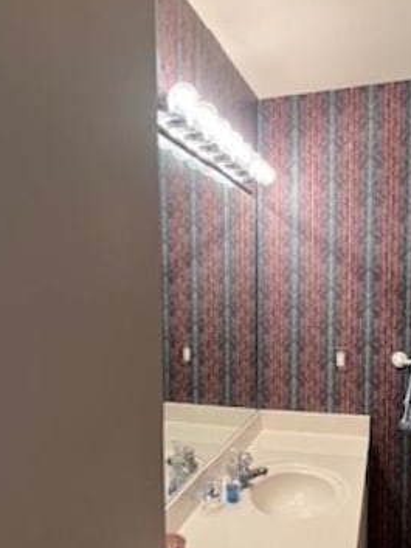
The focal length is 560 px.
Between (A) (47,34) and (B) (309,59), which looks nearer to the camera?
(A) (47,34)

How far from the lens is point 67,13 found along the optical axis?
0.73m

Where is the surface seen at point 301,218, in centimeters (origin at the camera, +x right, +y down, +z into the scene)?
(46, -25, 270)

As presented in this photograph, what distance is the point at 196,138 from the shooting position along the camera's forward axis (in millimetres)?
1822

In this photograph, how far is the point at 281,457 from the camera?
7.52 ft

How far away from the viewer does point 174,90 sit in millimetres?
1605

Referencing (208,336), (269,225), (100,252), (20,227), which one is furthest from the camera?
(269,225)

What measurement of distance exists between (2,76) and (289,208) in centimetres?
220

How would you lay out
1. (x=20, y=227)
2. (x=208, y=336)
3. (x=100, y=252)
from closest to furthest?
(x=20, y=227) → (x=100, y=252) → (x=208, y=336)

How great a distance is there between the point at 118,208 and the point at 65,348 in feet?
0.76

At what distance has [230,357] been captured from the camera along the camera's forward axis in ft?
7.47

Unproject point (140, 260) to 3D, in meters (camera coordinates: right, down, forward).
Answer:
(-0.10, -0.02, 0.88)

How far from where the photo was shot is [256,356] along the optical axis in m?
2.62

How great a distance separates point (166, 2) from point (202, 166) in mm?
536

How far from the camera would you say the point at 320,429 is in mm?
2585

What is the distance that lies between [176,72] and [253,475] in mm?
1384

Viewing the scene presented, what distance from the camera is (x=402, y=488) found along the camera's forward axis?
255 cm

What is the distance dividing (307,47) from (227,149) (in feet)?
1.78

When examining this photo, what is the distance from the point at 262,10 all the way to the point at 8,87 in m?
1.50

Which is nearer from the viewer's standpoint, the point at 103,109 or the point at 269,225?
the point at 103,109

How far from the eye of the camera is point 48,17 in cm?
70

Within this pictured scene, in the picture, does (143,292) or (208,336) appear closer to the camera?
(143,292)

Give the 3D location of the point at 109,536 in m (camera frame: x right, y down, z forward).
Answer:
(-0.14, 0.38, 0.77)
